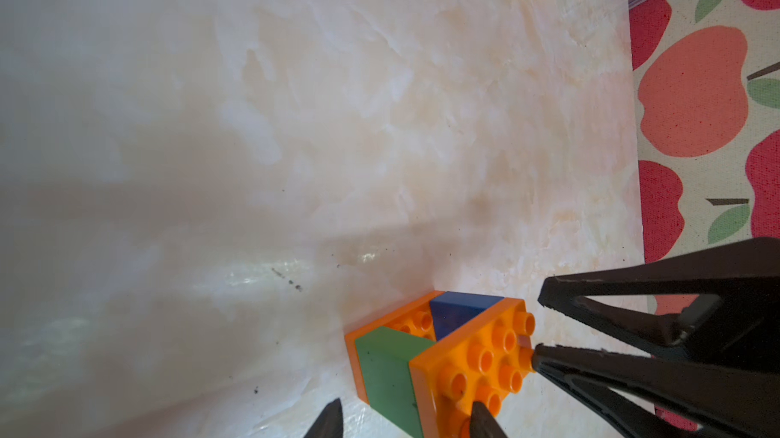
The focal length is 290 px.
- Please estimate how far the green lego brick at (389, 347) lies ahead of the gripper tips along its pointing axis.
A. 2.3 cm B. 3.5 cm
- A
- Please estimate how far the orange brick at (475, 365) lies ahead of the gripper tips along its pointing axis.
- 1.2 cm
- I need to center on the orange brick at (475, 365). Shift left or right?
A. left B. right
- B
